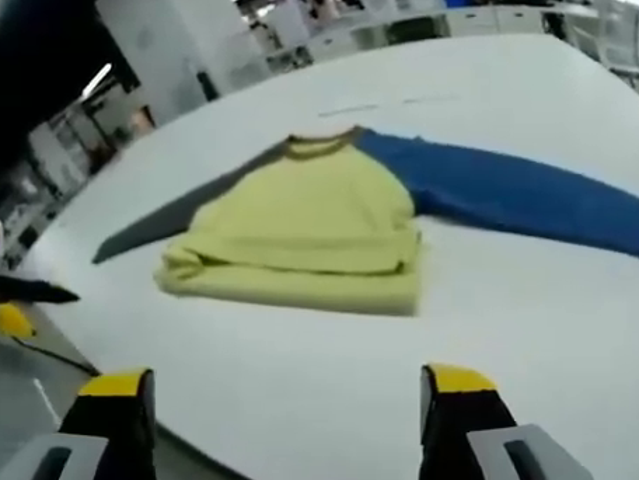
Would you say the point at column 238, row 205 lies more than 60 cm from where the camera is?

no

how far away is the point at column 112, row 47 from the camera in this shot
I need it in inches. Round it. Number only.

92

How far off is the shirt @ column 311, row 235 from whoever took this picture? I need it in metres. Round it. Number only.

0.31

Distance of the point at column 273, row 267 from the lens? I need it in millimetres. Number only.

296

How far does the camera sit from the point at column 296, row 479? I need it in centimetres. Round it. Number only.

15

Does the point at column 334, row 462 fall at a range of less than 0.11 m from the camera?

no

